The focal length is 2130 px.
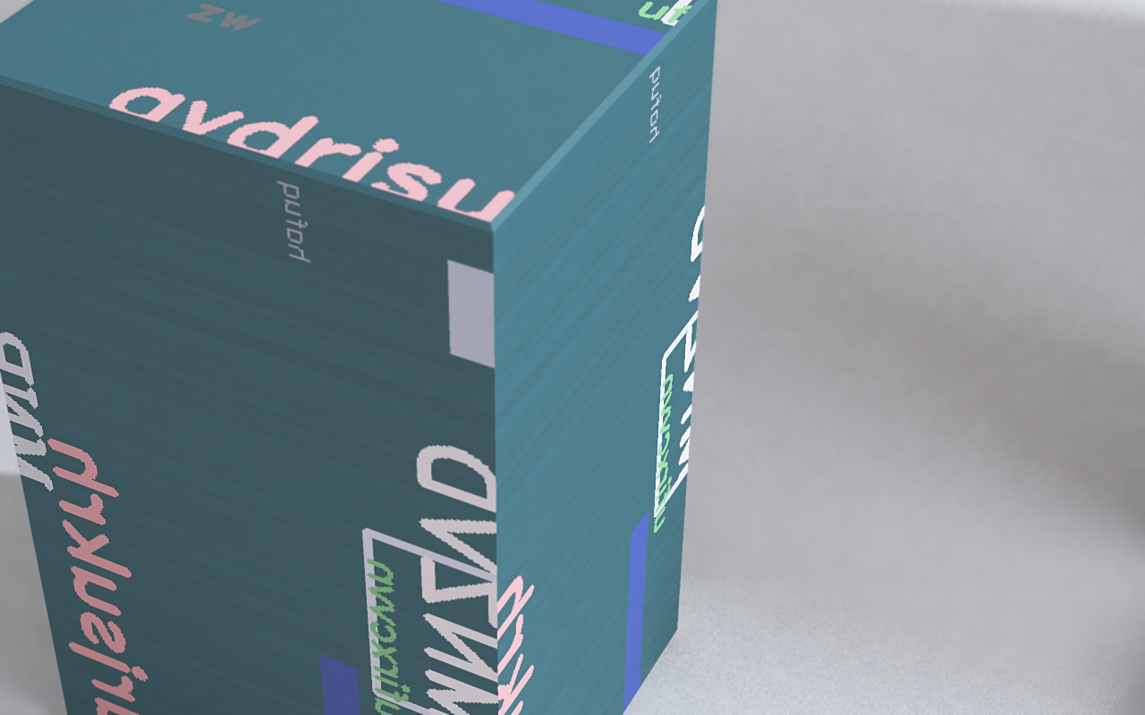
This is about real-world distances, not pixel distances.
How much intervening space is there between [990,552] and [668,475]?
0.079 metres

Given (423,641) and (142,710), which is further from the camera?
(142,710)

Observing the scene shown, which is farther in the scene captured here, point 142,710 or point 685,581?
point 685,581

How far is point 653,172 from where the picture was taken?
0.941 ft

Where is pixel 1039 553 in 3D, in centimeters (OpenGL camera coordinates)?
(8.4, -3.5, -38.3)

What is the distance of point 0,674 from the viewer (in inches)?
14.02

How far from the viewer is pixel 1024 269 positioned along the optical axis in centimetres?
45.1

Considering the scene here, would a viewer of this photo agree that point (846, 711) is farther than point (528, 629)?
Yes

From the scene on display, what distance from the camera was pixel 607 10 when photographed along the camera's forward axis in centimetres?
28.3

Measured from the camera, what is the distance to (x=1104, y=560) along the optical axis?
381 millimetres

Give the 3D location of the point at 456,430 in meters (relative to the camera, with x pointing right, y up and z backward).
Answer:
(-0.014, -0.009, -0.265)

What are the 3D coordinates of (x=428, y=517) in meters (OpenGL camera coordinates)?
(-0.019, -0.021, -0.277)

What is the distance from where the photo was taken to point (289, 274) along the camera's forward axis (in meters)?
0.263

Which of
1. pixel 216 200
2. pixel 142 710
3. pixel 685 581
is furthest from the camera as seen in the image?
pixel 685 581

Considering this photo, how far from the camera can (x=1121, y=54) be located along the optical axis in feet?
1.713

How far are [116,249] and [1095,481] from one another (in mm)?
203

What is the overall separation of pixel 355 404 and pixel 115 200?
4.0 cm

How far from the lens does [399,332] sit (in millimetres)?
260

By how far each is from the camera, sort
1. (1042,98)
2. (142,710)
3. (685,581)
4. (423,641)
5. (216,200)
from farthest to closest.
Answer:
(1042,98)
(685,581)
(142,710)
(423,641)
(216,200)

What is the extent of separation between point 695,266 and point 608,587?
0.051m

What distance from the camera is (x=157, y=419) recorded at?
0.955ft

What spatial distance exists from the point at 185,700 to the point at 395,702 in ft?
0.139

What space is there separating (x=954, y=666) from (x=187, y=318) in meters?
0.154
